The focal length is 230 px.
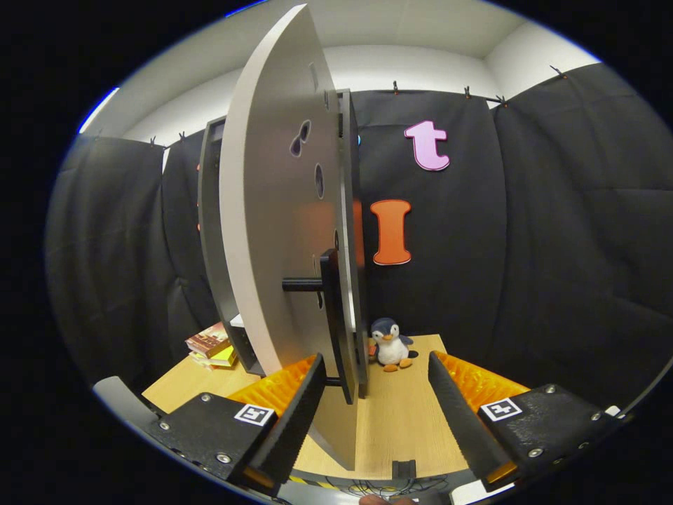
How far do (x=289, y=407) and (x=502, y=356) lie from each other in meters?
1.294

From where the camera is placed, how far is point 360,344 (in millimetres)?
512

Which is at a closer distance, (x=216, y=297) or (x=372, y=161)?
(x=216, y=297)

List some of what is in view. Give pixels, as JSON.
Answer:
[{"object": "pale grey cabinet door", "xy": [272, 231]}]

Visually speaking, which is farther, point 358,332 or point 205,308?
point 205,308

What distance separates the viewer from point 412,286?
0.993 meters

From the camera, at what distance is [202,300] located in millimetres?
1214

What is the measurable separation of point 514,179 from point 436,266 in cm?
63.1

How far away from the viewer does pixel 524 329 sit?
2.498 feet

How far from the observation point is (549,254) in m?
0.654

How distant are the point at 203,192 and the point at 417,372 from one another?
2.885ft

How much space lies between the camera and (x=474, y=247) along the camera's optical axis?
0.906 metres

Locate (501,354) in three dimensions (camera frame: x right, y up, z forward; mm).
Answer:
(849, -626, 865)

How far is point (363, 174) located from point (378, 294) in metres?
0.621

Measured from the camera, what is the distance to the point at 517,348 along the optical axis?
0.778m

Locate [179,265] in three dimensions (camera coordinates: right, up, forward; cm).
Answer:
(-96.7, -7.4, 115.9)

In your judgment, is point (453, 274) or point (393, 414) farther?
point (453, 274)

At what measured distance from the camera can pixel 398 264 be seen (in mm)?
994
